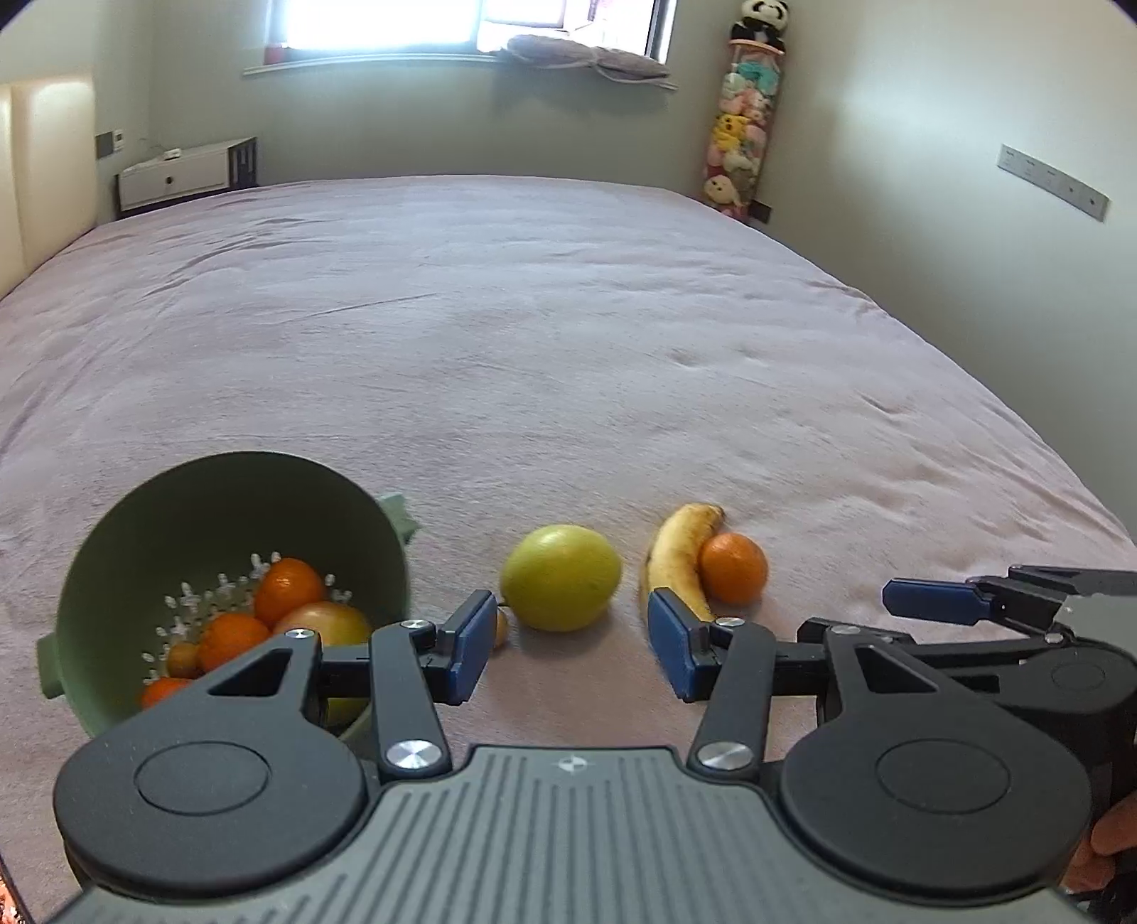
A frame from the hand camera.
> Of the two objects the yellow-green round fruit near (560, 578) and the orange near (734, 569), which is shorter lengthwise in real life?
The orange
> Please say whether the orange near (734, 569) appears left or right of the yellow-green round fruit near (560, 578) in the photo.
Right
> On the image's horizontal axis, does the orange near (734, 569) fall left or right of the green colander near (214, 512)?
Right
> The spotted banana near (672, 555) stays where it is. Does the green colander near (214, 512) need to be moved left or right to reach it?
Right
